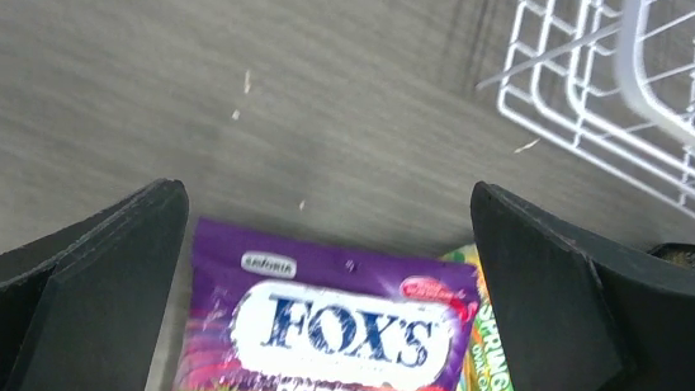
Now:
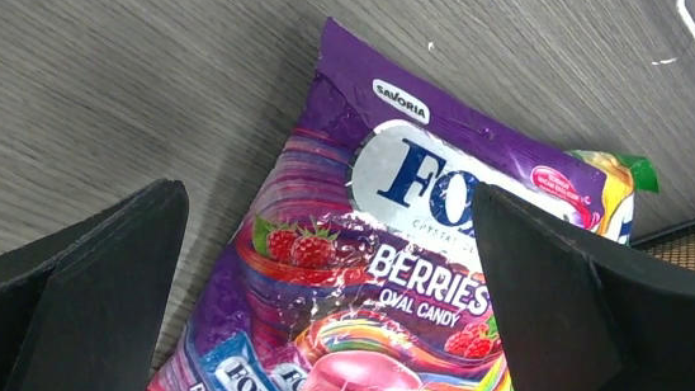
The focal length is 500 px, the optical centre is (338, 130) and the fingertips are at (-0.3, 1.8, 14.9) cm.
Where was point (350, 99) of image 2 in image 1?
[220, 279]
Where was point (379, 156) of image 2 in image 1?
[253, 316]
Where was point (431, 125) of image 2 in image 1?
[297, 275]
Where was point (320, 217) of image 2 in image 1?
[218, 378]
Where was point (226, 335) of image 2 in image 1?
out of view
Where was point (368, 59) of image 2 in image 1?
[237, 239]
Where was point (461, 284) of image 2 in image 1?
out of view
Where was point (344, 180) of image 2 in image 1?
[229, 343]
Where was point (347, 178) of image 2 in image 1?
[231, 341]
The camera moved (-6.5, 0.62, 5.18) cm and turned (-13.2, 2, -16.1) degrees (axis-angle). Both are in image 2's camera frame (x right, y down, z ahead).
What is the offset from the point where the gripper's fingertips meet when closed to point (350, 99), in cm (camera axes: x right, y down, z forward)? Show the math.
In image 1: (220, 279)
Lens distortion: small
With the camera's turn undone = (220, 279) rotated by (13.2, -2, 16.1) degrees = (186, 122)
Parallax in x = 186 - 350 = -164 px
Pixels from centre = 186 - 338 = -152 px
Depth = (focal length * move right - pixels from centre * move ahead) / parallax = (500 * (-6.5) - (-152) * 5.18) / (-164) = (-3250 - (-787.36)) / (-164) = -2462.64 / (-164) = 15.0 cm
Right of the camera = (x - centre x) * depth / focal length = (350 - 338) * 15.0 / 500 = 0.4 cm
Down from the camera = (y - centre y) * depth / focal length = (99 - 130) * 15.0 / 500 = -0.9 cm
Offset = (right, down, depth) - fingertips = (0.4, -0.9, 15.0) - (-0.3, 1.8, 14.9) = (0.7, -2.7, 0.1) cm
If I closed now, would that point be between the fingertips? no
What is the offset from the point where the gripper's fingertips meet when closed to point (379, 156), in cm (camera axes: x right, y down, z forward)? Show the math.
In image 1: (253, 316)
Lens distortion: small
With the camera's turn undone = (253, 316) rotated by (13.2, -2, 16.1) degrees = (209, 164)
Parallax in x = 209 - 379 = -170 px
Pixels from centre = 209 - 338 = -129 px
Depth = (focal length * move right - pixels from centre * move ahead) / parallax = (500 * (-6.5) - (-129) * 5.18) / (-170) = (-3250 - (-668.22)) / (-170) = -2581.78 / (-170) = 15.2 cm
Right of the camera = (x - centre x) * depth / focal length = (379 - 338) * 15.2 / 500 = 1.2 cm
Down from the camera = (y - centre y) * depth / focal length = (156 - 130) * 15.2 / 500 = 0.8 cm
Offset = (right, down, depth) - fingertips = (1.2, 0.8, 15.2) - (-0.3, 1.8, 14.9) = (1.5, -1.0, 0.3) cm
If I closed now, would that point be between the fingertips? maybe
